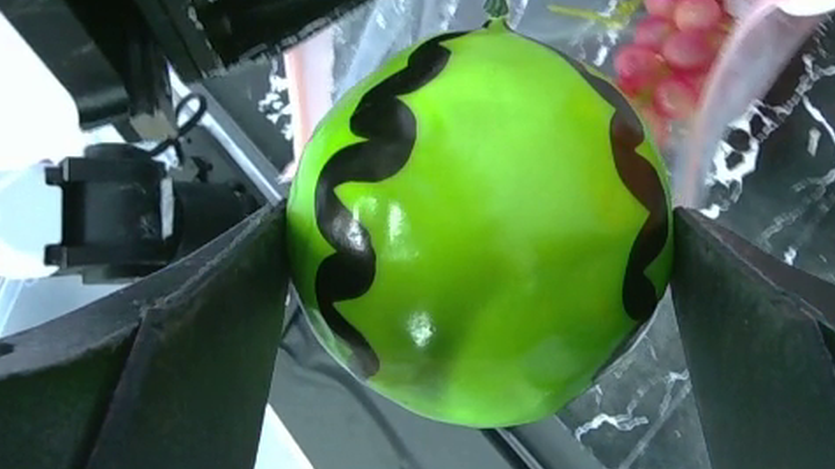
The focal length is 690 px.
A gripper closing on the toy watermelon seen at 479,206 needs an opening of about 3 inches.
